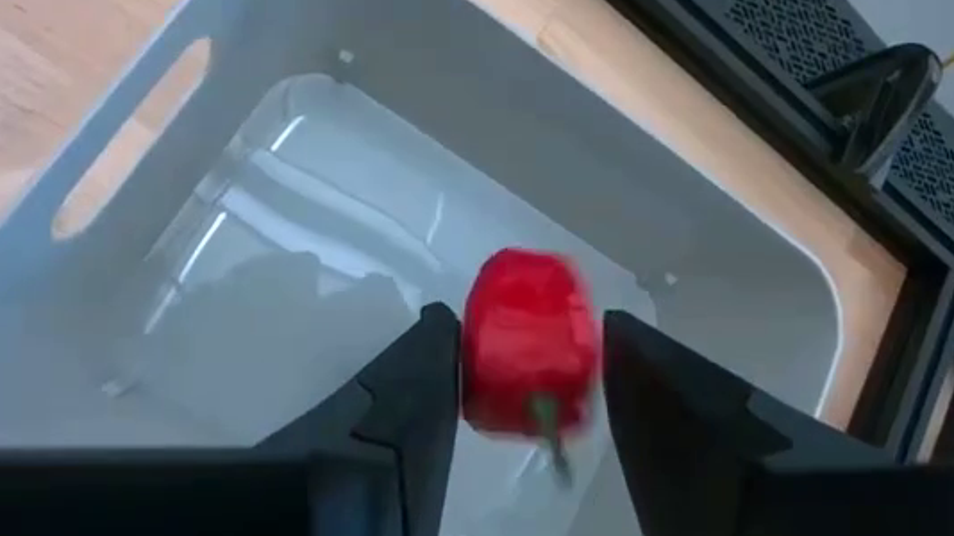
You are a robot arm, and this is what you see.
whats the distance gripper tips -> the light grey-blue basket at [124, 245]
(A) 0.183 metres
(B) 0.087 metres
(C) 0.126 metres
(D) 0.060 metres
(C)
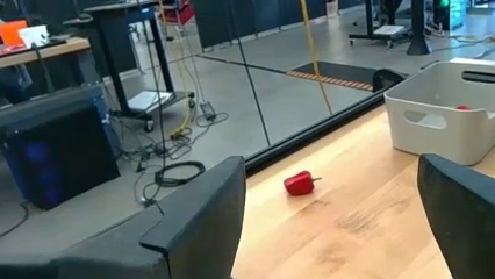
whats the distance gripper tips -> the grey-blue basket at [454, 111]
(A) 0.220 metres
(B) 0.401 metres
(B)
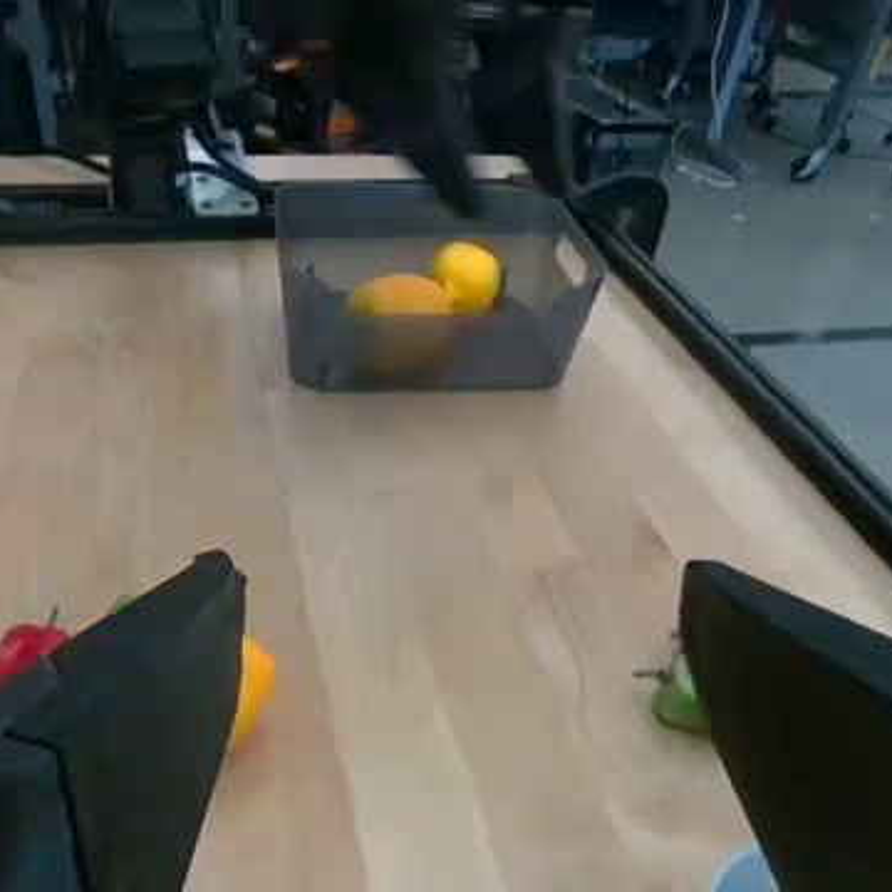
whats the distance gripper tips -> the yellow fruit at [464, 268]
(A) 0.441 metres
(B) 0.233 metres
(A)
